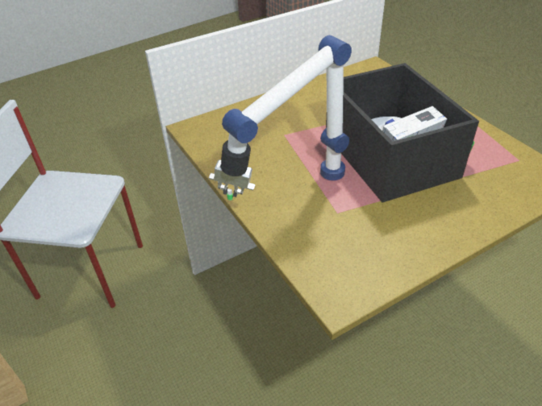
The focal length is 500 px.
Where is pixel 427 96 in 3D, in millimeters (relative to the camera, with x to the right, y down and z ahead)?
(520, -354, 1652)

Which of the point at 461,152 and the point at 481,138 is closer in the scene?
the point at 461,152

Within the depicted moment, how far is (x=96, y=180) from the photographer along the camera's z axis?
233.4 cm

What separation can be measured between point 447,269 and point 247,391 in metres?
1.068

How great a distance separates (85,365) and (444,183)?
1640 millimetres

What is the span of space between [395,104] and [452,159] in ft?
1.278

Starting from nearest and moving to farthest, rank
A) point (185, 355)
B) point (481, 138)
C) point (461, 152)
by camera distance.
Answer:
1. point (461, 152)
2. point (481, 138)
3. point (185, 355)

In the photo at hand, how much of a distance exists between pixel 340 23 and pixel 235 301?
1322 millimetres

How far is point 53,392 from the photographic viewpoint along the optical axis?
2.058 m

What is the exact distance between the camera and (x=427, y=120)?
61.00 inches

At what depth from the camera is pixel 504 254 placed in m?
2.522

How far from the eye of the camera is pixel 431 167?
1.523m

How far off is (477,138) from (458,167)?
276mm

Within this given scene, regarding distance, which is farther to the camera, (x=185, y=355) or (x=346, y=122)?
(x=185, y=355)

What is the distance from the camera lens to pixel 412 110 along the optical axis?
1.759 metres

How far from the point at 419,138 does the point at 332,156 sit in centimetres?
28.0

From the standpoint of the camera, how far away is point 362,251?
1.400 m

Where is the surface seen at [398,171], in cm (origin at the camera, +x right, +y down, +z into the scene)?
(37.6, -9.4, 147.6)

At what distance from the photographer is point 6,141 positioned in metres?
2.106

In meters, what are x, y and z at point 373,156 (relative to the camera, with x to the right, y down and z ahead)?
(0.310, -0.141, 1.517)

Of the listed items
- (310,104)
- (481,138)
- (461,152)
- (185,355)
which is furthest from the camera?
(185,355)

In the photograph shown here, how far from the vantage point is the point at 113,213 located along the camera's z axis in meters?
2.834

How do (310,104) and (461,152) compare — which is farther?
(310,104)
